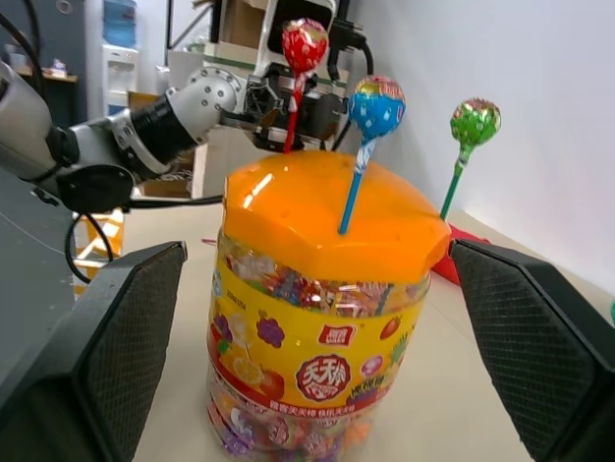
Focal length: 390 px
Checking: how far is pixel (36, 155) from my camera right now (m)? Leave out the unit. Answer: 0.291
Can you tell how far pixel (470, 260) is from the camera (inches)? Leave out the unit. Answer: 3.8
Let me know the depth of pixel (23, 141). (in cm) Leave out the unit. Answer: 27.5
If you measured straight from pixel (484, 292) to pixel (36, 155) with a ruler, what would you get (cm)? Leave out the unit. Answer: 32.8
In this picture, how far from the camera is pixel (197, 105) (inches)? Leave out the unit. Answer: 13.2
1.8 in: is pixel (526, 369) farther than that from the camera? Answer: Yes
